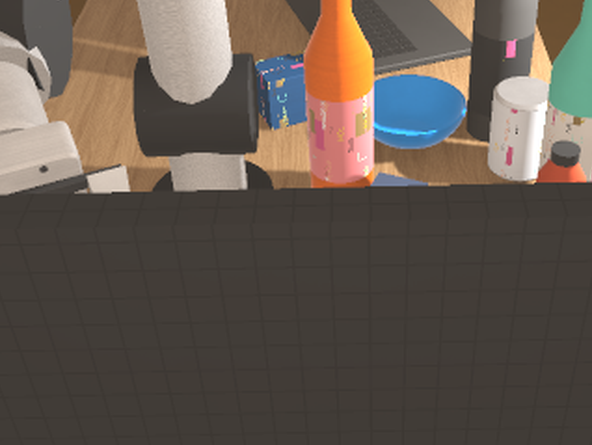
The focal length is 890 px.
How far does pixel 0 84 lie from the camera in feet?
1.919

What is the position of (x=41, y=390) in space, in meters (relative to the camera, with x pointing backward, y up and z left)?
(-0.376, -0.069, 0.104)

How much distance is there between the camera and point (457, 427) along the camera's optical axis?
1.260 ft

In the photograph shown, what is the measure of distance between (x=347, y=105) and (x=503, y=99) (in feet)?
0.642

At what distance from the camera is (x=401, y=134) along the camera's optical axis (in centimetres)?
108.8

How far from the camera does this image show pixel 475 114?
3.714 feet

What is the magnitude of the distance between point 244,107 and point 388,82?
340 millimetres

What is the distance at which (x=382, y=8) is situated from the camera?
4.692 feet

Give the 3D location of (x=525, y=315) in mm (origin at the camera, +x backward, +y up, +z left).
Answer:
(-339, -36, -88)

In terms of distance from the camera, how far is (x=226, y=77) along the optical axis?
918mm

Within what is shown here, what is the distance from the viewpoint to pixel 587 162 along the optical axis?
0.947 metres

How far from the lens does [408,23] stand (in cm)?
138.6

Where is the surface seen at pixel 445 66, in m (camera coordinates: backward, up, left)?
(-1.301, 0.232, -0.222)

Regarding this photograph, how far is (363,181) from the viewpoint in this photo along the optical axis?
3.412 ft
